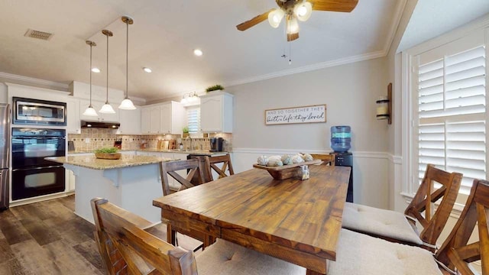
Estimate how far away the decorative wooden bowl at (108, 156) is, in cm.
265.6
